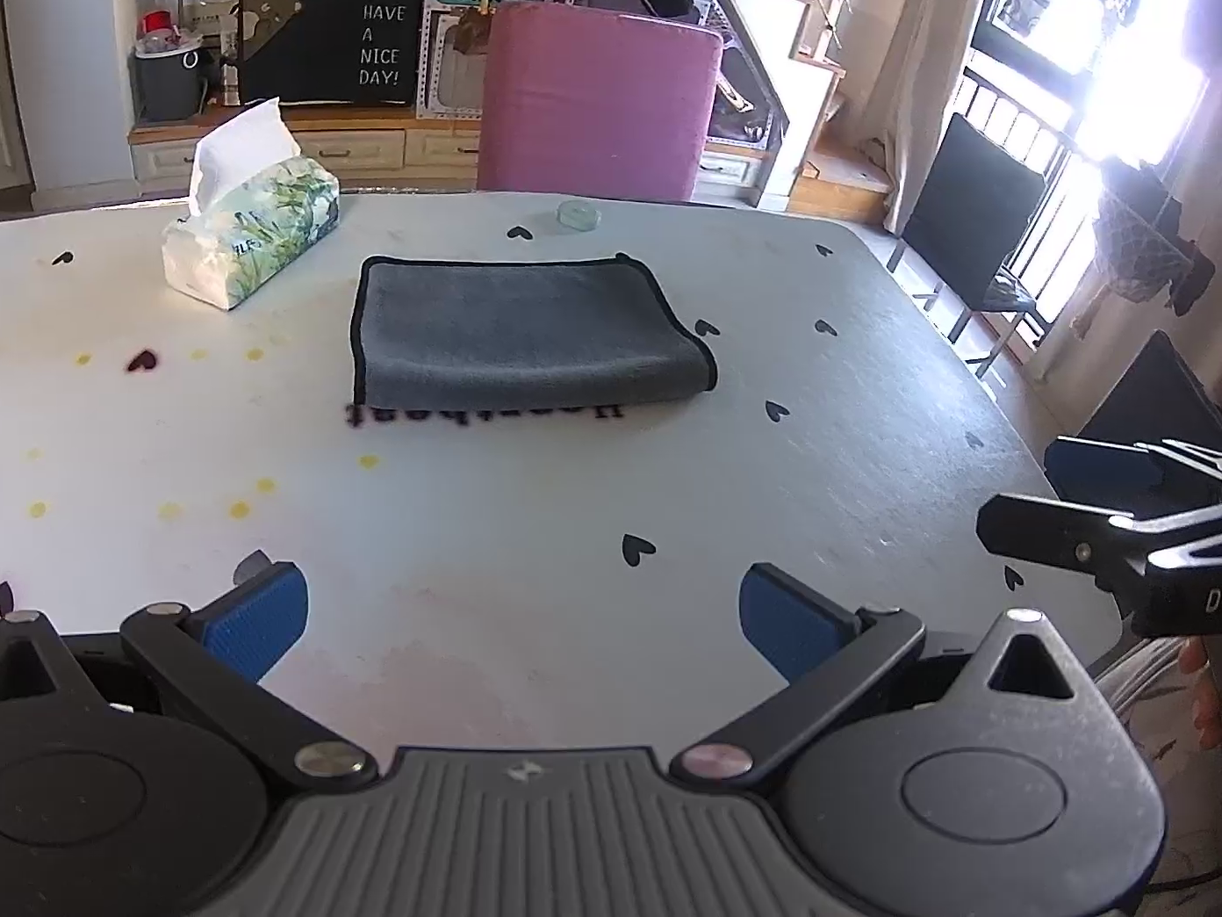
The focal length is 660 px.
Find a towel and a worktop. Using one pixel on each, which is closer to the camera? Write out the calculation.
Towel: at (525, 328), depth ≈ 56.1 cm
Worktop: at (84, 444), depth ≈ 41.7 cm
Comparison: 41.7 < 56.1
Closer: worktop
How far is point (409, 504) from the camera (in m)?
0.436
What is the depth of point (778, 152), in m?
2.351
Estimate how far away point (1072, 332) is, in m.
1.844
